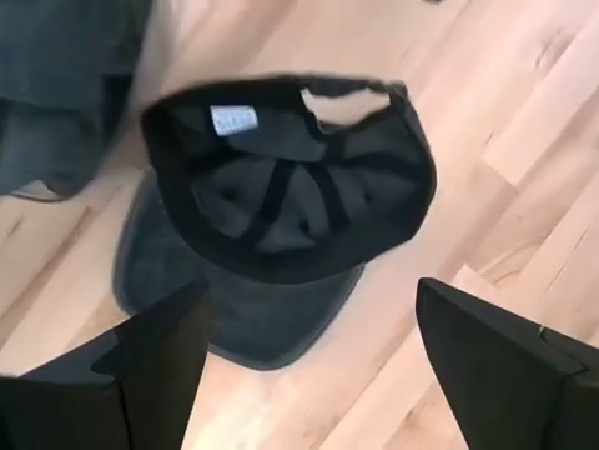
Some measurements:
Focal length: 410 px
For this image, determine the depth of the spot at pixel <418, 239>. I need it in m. 0.357 meters
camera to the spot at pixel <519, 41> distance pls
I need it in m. 0.353 meters
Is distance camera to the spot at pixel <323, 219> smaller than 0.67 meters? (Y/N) Y
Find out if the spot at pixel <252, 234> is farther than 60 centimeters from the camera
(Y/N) N
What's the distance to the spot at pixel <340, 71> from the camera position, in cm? 33.8 centimeters
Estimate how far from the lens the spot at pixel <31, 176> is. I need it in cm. 19.8 centimeters
